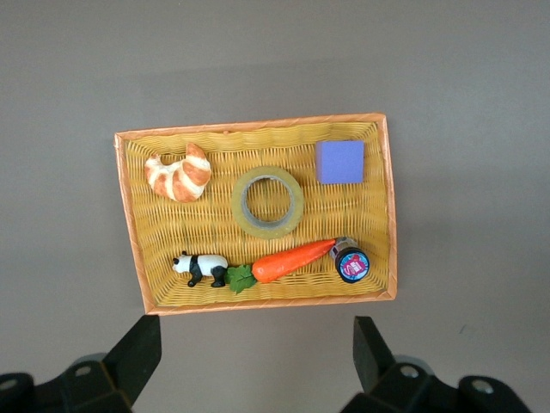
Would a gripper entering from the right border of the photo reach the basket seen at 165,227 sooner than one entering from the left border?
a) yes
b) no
b) no
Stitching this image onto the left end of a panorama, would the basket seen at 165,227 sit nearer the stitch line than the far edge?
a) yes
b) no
b) no
